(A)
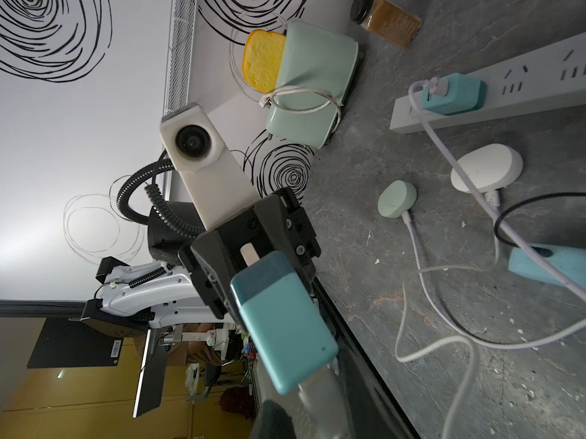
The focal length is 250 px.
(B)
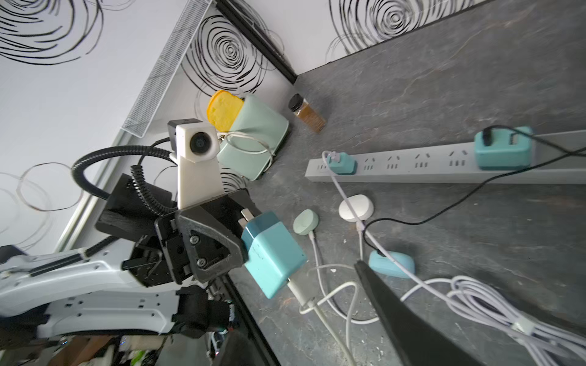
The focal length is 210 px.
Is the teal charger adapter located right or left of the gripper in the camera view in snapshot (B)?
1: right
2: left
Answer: 1: right
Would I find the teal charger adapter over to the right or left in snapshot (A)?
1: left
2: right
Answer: 2: right
